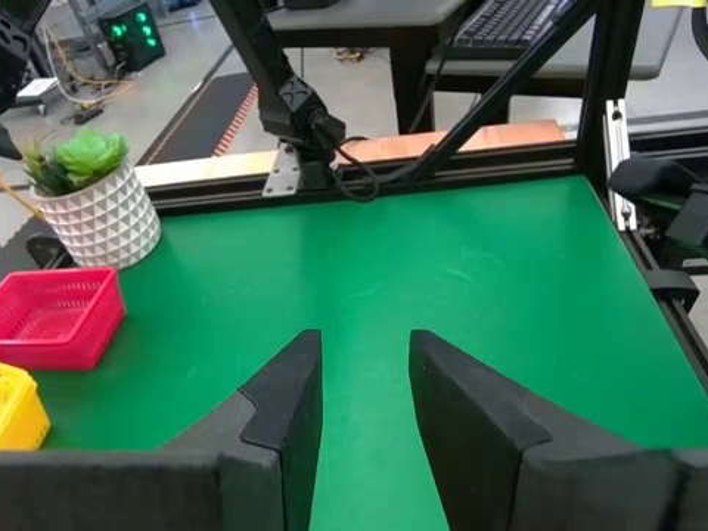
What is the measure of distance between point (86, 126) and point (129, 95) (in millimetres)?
522

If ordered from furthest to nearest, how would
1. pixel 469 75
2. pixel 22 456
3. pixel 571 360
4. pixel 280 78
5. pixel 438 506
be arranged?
pixel 469 75 > pixel 280 78 > pixel 571 360 > pixel 438 506 > pixel 22 456

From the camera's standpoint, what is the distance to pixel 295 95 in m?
0.59

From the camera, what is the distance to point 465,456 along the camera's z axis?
0.247 feet

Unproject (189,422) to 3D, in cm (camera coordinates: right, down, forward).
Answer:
(-15.4, 14.7, 43.6)

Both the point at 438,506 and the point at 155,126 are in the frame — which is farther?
the point at 155,126

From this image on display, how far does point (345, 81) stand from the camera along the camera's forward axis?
3274mm

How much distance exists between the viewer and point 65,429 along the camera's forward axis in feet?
1.47

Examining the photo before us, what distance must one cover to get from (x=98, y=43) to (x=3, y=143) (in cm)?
452.1

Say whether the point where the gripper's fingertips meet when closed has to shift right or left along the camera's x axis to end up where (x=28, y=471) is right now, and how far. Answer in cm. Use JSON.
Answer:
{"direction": "left", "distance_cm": 2.7}

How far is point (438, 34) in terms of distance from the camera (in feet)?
2.70

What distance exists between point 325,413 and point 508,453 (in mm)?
381

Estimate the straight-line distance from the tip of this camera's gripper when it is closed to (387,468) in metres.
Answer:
0.30

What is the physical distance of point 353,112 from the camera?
9.436 ft

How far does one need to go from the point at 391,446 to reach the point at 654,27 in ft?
2.55

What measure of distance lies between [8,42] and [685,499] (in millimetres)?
459

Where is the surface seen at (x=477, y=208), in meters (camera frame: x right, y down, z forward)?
(0.155, -0.072, 0.620)

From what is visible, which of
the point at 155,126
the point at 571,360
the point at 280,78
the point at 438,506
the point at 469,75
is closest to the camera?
the point at 438,506

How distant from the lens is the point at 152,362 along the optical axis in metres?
0.50

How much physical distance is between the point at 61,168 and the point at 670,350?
67.1cm

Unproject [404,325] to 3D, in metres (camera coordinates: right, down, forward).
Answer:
(0.051, 0.061, 0.491)

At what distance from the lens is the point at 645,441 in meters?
0.37

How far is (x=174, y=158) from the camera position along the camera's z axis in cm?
273.6

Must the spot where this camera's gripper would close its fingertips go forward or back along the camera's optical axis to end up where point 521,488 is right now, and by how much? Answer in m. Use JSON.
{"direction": "back", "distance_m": 0.051}

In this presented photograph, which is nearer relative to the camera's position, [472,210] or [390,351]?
[390,351]

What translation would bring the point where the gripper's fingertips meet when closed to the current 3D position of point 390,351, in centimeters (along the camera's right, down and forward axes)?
(3.2, 6.4, 35.8)

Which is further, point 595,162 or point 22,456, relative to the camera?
point 595,162
